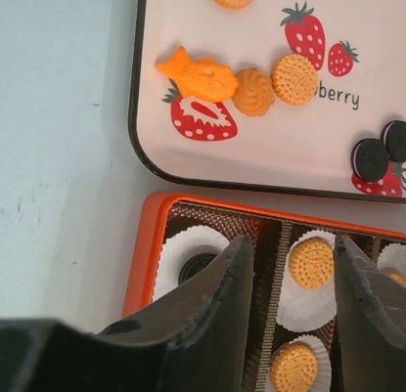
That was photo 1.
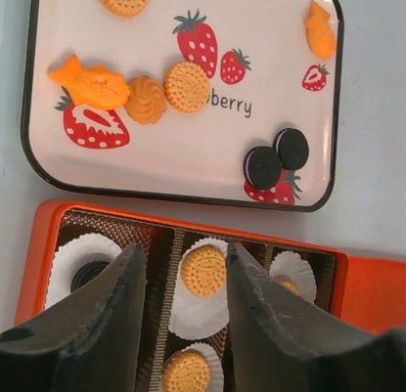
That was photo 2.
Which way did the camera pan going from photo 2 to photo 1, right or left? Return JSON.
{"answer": "left"}
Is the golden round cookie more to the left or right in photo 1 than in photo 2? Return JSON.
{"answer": "right"}
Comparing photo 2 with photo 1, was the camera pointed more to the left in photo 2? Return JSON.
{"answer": "no"}
